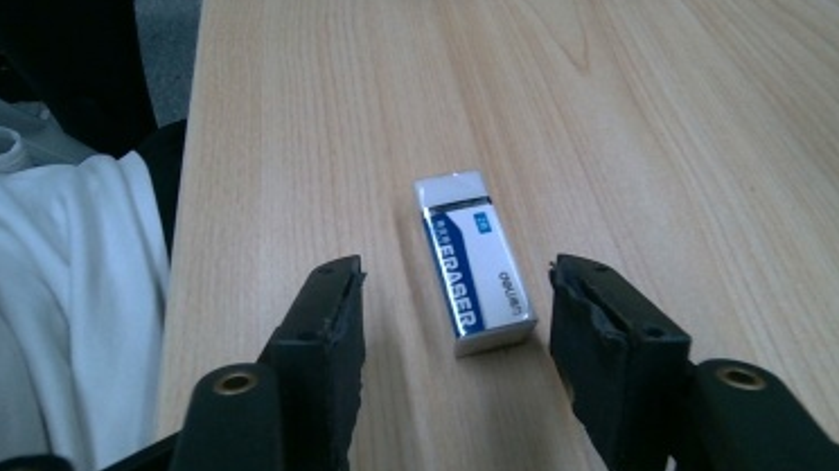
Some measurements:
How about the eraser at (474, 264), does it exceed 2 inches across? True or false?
false
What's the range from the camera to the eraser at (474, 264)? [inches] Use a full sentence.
The camera sees the eraser at (474, 264) at a depth of 4.2 inches.
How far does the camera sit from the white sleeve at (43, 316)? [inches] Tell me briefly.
The white sleeve at (43, 316) sits 6.5 inches from the camera.
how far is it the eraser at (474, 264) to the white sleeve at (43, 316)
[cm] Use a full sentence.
The white sleeve at (43, 316) lies at a distance from the eraser at (474, 264) of about 15.3 centimetres.
